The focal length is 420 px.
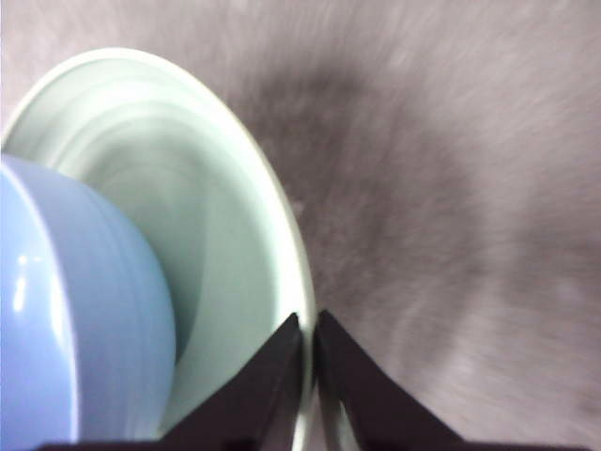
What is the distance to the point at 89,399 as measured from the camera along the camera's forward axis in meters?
0.105

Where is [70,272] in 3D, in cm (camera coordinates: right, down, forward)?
(-6.2, 1.3, 11.1)

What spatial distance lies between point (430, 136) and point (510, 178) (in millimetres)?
39

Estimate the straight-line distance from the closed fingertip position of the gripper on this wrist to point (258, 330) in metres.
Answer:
0.026

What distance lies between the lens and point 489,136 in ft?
0.592

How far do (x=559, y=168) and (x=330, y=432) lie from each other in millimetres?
133

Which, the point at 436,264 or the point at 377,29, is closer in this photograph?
the point at 436,264

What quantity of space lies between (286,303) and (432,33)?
0.151m

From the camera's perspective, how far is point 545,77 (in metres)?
0.175

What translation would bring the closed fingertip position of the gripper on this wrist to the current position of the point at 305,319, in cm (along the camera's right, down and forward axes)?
(-0.2, -0.4, -1.2)

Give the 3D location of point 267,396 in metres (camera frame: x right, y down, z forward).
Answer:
(-0.008, 0.032, 0.079)

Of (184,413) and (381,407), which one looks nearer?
(381,407)

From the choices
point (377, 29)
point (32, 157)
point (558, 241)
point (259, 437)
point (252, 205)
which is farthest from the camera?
point (377, 29)

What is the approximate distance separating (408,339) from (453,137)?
90 mm

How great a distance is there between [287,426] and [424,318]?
100 mm

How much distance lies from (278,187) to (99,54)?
3.49 inches

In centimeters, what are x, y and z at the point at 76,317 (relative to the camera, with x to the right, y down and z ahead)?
(-5.8, 2.3, 10.7)

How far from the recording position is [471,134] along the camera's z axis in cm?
18.4

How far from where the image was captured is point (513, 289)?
165mm

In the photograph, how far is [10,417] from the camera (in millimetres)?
171

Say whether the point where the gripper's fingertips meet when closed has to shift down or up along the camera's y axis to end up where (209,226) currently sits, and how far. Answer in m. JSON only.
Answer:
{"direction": "up", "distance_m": 0.029}

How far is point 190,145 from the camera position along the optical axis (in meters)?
0.153

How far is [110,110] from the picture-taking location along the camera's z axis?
167 millimetres

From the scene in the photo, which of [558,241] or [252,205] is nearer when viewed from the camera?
[252,205]

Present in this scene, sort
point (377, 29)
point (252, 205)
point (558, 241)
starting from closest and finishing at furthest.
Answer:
point (252, 205) < point (558, 241) < point (377, 29)

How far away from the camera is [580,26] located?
0.173 metres

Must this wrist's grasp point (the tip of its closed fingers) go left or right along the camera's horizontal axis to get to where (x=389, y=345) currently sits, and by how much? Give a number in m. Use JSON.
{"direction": "right", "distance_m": 0.034}
